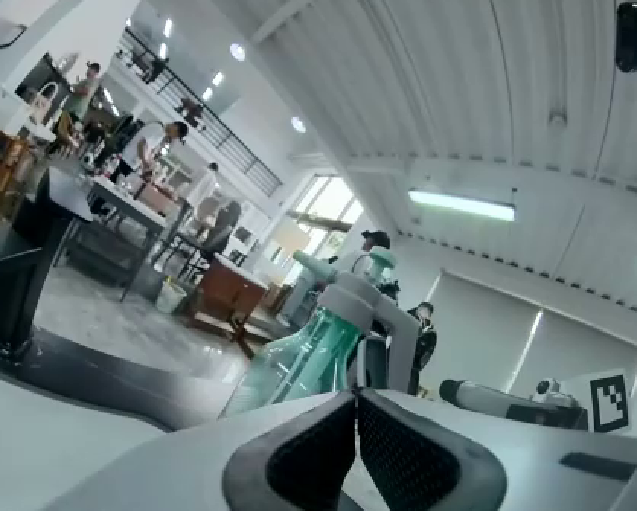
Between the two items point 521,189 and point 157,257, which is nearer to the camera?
point 521,189

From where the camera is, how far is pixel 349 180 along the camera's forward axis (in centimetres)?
330.8

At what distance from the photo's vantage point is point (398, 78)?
5.604ft

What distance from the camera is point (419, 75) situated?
156.6 cm

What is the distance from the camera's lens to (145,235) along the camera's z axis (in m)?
2.243

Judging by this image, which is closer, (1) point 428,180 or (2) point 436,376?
(1) point 428,180

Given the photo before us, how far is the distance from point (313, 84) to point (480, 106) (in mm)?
1814

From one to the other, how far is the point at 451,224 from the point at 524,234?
1070mm

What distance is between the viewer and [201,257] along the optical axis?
2717 millimetres

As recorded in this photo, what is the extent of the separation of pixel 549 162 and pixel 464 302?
2539 millimetres

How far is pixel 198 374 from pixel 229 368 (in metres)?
0.381

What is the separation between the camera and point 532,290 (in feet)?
8.360

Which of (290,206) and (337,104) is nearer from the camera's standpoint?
(337,104)

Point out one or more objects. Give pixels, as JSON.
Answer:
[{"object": "bottle", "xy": [310, 353]}]

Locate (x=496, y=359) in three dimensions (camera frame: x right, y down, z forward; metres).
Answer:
(2.567, 1.498, 2.571)

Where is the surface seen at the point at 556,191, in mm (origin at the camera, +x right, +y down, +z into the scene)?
(2075, -628, 1394)

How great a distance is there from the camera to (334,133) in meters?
2.853

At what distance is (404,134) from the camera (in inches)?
89.21
